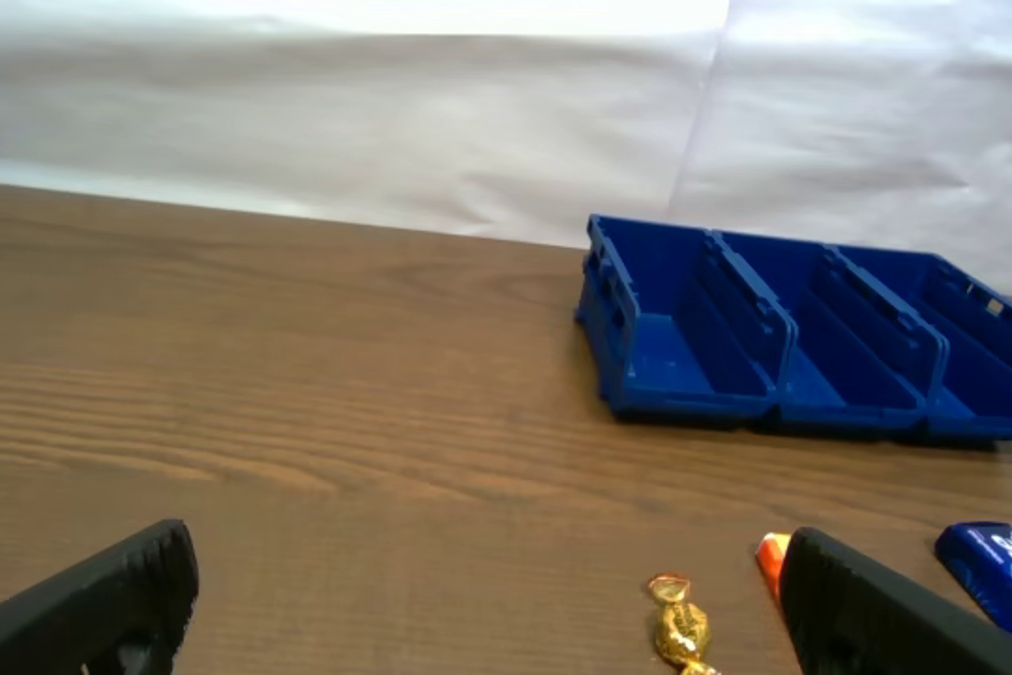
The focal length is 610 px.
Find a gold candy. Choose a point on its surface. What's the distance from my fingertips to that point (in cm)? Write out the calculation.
Where the fingertips would meet: pixel (477, 564), depth: about 9.6 cm
Gold candy: pixel (683, 629), depth: about 26.2 cm
Forward = object depth - fingertip depth = 26.2 - 9.6 = 16.6 cm
Right of the fingertips: about 8.9 cm
Down from the fingertips: about 9.0 cm
Straight-line distance = sqrt(forward^2 + right^2 + down^2) = sqrt(16.6^2 + 8.9^2 + 9.0^2) = 20.9 cm
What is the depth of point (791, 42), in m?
0.512
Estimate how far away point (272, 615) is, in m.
0.254
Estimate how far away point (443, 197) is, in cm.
58.7
